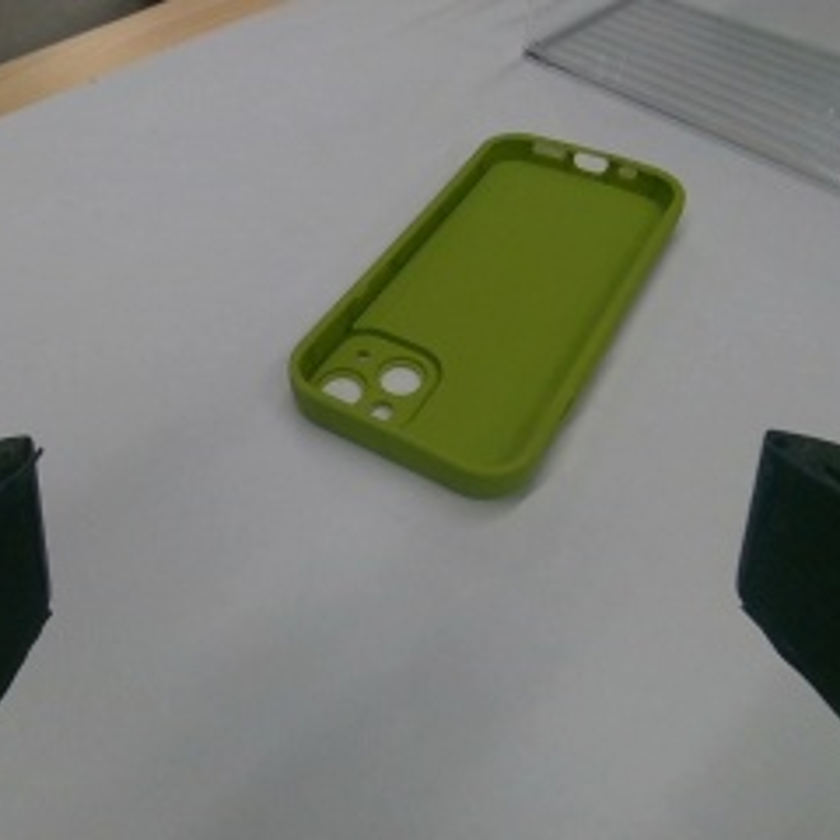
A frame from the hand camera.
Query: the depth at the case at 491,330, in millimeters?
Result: 240 mm
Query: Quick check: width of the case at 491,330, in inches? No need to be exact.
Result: 3 in
